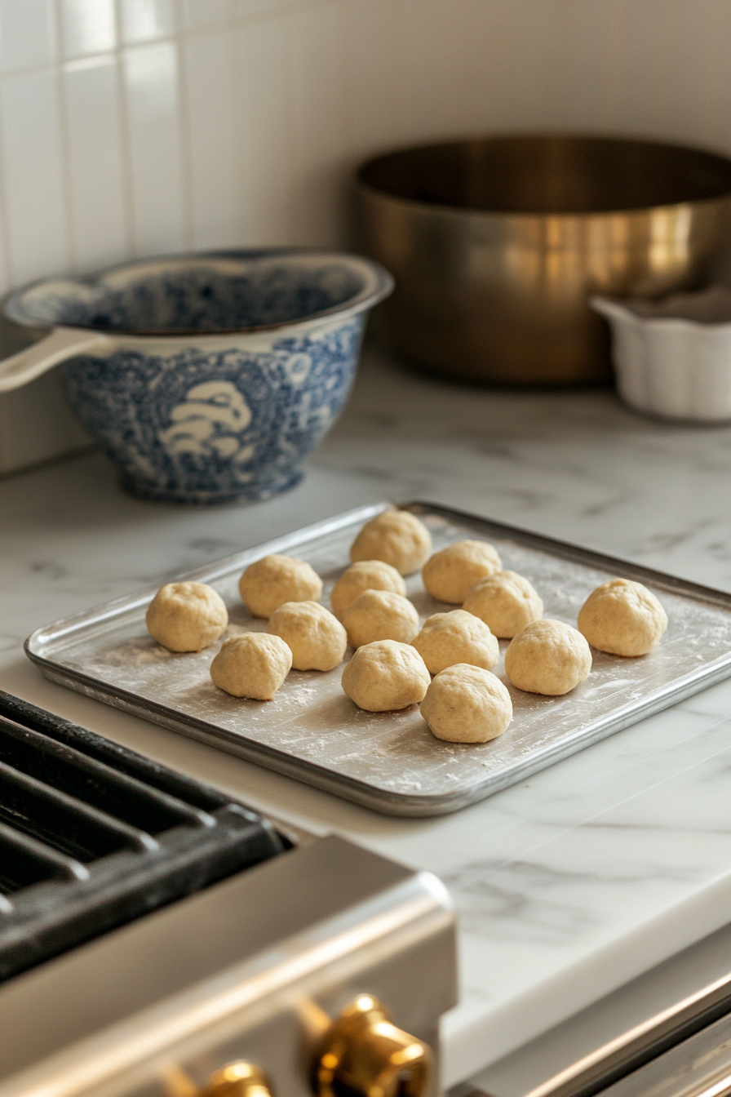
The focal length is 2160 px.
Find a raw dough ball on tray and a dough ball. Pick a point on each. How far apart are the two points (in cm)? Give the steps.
Raw dough ball on tray: pixel (467, 705), depth ≈ 101.5 cm
Dough ball: pixel (622, 618), depth ≈ 109.0 cm
Difference across the image ≈ 9.1 cm
Depth difference = 109.0 - 101.5 = 7.5 cm
Distance = √(difference across the image² + depth difference²) = √(9.1² + 7.5²) = 11.8 cm
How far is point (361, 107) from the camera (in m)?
1.568
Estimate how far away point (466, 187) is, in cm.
162.7
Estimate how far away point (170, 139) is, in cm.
142.5
